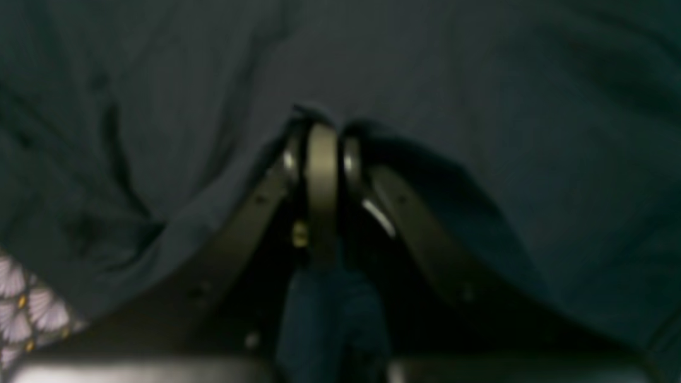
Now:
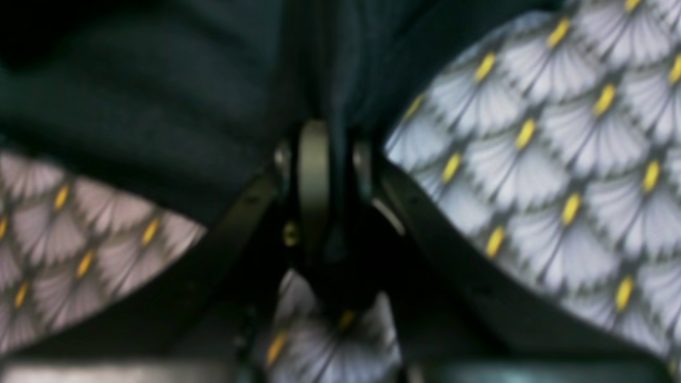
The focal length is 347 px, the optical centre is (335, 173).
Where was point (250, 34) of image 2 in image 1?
out of view
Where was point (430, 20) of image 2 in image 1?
out of view
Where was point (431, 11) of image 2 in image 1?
out of view
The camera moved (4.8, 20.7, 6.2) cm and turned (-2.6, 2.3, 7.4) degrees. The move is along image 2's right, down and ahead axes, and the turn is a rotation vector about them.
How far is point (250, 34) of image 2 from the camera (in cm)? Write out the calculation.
In image 1: out of view, so can't triangulate
Estimated depth ≈ 12.5 cm
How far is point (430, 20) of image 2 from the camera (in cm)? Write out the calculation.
In image 1: out of view, so can't triangulate
Estimated depth ≈ 11.9 cm
